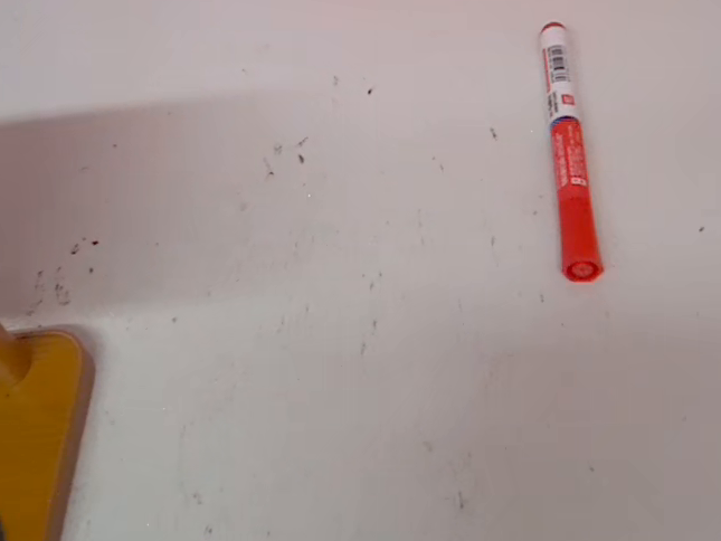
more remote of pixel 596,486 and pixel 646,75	pixel 646,75
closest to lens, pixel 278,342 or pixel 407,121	pixel 278,342
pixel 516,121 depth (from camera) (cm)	37
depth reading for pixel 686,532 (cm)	26
